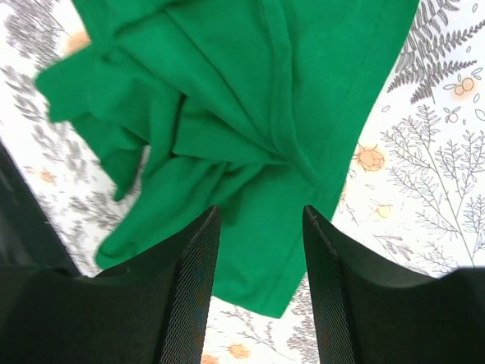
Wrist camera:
I need to line up with the green cloth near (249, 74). How far sideways?
Roughly 0.7 centimeters left for the green cloth.
Robot self-check: advance 11 centimeters in gripper direction; still short of the green cloth?
no
